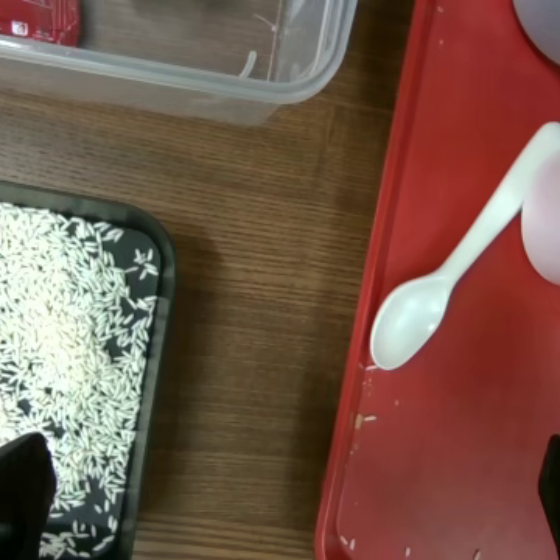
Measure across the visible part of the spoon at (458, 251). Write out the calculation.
Physical size ~ 15.7 cm
Edge pixels: (375, 362), (554, 123)
Size in pixels = sqrt((554 - 375)**2 + (362 - 123)**2) = 299 px
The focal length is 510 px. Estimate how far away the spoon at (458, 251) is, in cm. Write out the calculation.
Depth = focal length * physical size / size in pixels = 510 * 15.7 / 299 = 26.8 cm
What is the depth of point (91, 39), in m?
0.231
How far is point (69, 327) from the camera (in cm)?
23.7
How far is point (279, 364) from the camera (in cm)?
26.1
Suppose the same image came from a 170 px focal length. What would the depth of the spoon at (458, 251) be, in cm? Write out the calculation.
Depth = focal length * physical size / size in pixels = 170 * 15.7 / 299 = 8.9 cm
